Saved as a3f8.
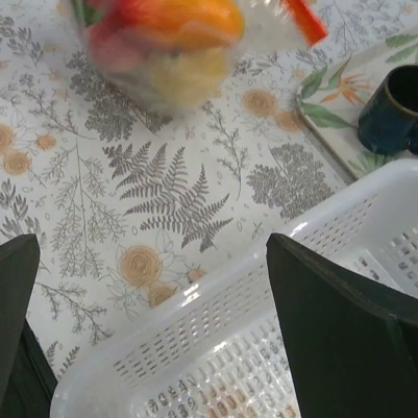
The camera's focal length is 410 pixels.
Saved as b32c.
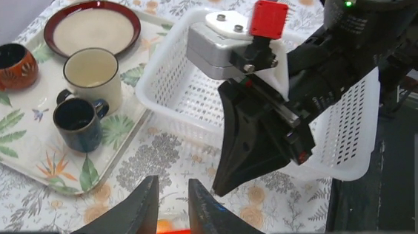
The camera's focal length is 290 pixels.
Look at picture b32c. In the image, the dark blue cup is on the left.
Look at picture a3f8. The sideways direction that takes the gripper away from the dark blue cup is left.
